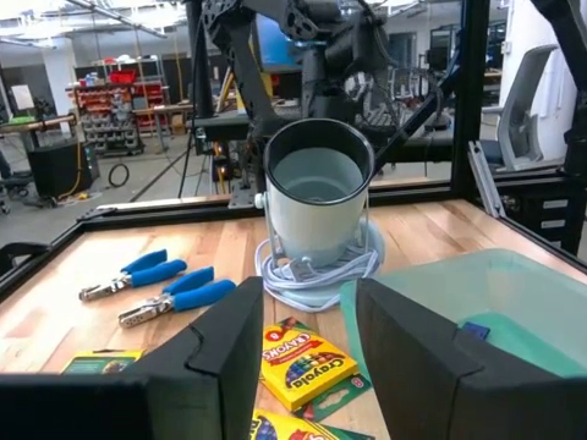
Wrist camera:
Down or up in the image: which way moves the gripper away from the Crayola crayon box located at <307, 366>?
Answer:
Up
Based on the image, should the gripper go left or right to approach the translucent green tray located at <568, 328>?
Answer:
Right
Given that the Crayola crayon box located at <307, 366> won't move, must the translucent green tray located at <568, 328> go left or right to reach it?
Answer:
Left
